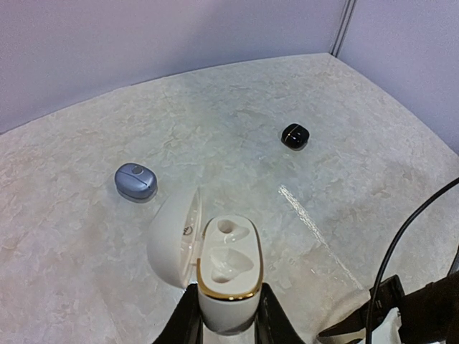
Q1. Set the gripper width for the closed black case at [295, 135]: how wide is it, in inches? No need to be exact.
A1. 2 in

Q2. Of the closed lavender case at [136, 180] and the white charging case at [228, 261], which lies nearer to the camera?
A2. The white charging case

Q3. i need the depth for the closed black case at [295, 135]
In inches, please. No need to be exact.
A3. 17 in

